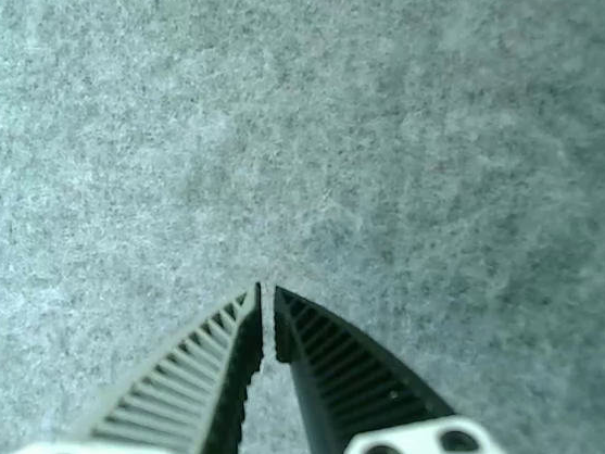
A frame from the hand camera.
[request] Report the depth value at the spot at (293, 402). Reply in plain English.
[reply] It's roughly 147 millimeters from the lens.
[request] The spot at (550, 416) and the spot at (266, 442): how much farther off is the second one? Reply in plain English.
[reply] Close to 23 millimeters.
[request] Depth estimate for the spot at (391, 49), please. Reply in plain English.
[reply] 141 millimeters from the camera.
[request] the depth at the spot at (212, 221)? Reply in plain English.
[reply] Around 158 millimeters.
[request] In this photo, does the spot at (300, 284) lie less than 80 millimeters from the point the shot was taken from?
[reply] no
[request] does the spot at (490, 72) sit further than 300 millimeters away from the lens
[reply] no
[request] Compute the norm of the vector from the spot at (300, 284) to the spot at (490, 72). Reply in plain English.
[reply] The distance is about 81 millimeters.
